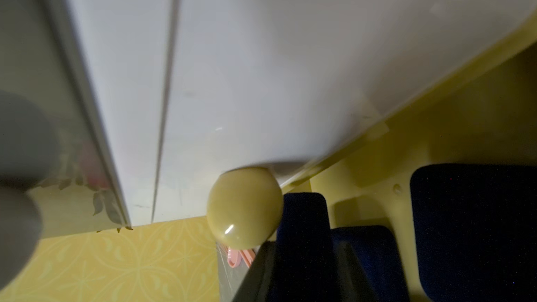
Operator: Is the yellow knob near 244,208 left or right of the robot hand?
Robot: left
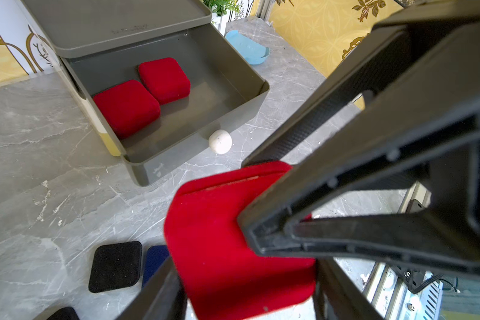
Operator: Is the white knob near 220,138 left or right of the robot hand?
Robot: left
